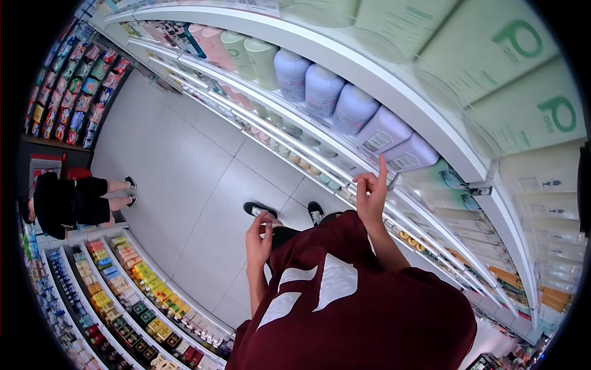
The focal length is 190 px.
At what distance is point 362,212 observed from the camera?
0.397m

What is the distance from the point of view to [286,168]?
1496mm

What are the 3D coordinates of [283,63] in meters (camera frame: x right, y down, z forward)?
(-0.042, -0.255, 0.322)

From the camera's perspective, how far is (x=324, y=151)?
0.717 meters

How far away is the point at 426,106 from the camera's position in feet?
0.485

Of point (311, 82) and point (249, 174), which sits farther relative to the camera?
point (249, 174)

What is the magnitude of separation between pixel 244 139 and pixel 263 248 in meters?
1.273

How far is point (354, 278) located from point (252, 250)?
265 mm

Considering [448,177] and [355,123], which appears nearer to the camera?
[448,177]

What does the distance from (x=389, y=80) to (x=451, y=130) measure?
84mm

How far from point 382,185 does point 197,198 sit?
4.982 feet

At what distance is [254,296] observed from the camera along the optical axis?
1.345ft

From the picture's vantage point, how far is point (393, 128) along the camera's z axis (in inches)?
11.52

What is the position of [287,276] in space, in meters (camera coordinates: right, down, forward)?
(-0.036, 0.179, 0.360)

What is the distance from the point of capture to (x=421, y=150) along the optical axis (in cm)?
29.2

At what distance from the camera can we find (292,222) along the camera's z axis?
1.455 meters

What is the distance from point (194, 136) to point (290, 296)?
5.425 feet

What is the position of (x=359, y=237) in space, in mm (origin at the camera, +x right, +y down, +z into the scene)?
(152, 131, 493)

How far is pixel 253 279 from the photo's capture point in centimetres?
42.1

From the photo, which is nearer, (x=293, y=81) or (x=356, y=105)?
(x=356, y=105)

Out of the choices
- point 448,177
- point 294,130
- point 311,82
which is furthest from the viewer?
point 294,130

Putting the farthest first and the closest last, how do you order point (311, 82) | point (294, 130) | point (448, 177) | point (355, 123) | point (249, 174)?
point (249, 174)
point (294, 130)
point (355, 123)
point (311, 82)
point (448, 177)

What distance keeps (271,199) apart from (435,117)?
1.393 m
